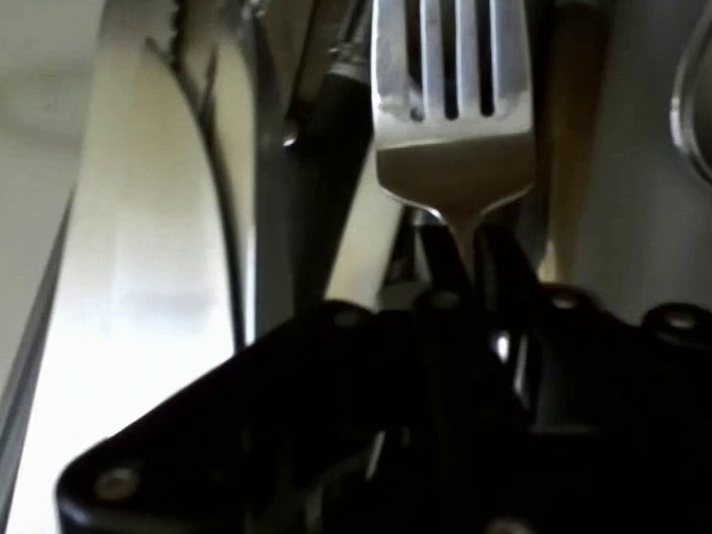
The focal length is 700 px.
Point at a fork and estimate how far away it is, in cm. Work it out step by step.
Pixel: (454, 151)
Endpoints: (372, 76), (530, 69)
Apparent size = sqrt((530 - 372)**2 + (76 - 69)**2) = 158 px
Real size ~ 3.8 cm
Distance = focal length * real size / apparent size = 700 * 3.8 / 158 = 16.8 cm
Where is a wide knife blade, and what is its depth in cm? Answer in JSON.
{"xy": [140, 337], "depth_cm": 18.5}
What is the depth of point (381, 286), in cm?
20.0
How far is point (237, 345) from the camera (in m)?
0.183
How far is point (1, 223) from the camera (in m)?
0.213
